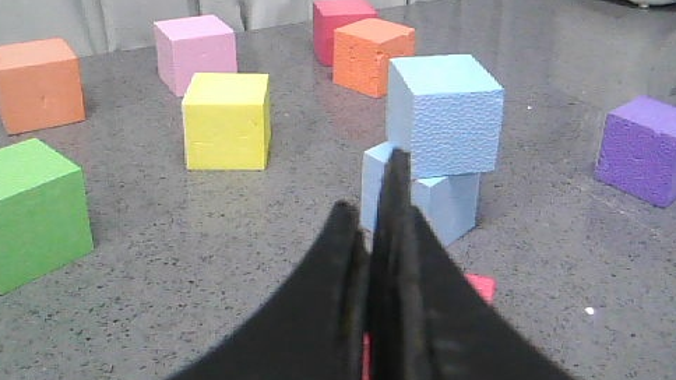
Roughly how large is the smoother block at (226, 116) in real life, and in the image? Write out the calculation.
True size ~ 7.9 cm
Opposite edges: (226, 73), (226, 168)
Size in the image = 168 - 73 = 95 px
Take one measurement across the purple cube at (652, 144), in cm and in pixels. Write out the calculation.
True size ~ 7.9 cm
Opposite edges: (635, 195), (667, 104)
Size in the image = sqrt((667 - 635)**2 + (195 - 104)**2) = 96 px
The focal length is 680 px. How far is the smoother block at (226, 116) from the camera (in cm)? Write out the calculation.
Depth = focal length * true size / size in the image = 680 * 7.9 / 95 = 56.5 cm
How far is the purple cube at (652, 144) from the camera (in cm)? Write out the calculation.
Depth = focal length * true size / size in the image = 680 * 7.9 / 96 = 56.0 cm
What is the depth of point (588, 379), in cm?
37.3
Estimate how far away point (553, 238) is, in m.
0.488
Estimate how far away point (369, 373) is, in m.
0.112
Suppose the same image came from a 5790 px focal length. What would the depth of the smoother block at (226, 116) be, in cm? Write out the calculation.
Depth = focal length * true size / size in the image = 5790 * 7.9 / 95 = 481.5 cm
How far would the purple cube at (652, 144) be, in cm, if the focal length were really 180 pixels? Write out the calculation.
Depth = focal length * true size / size in the image = 180 * 7.9 / 96 = 14.8 cm
